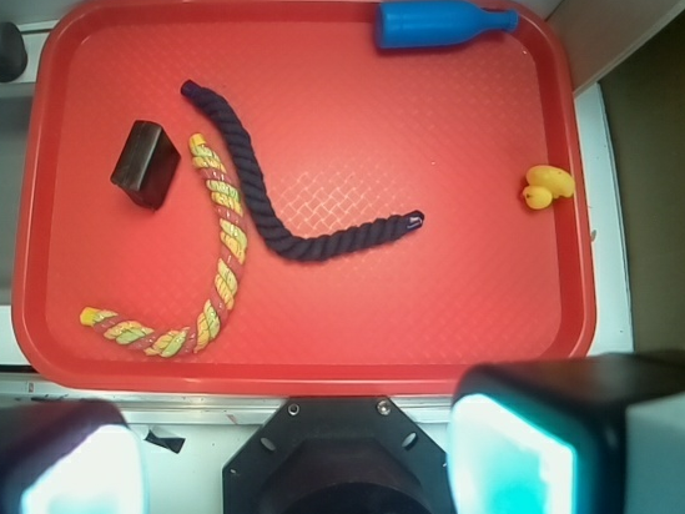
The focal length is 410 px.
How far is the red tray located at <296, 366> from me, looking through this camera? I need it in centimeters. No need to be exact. About 29 cm from the camera.
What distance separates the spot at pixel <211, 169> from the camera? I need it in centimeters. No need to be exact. Somewhere near 29 cm.
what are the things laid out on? a red plastic tray
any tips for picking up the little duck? grip it gently around the body
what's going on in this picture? a robot gripper is over a red tray holding two pieces of rope, a black block, a blue bottle and a little yellow duck.
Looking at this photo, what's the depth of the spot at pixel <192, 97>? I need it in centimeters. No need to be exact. 30 cm from the camera.
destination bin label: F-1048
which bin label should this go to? F-1048
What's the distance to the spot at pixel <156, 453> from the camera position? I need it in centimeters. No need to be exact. It's about 27 cm away.
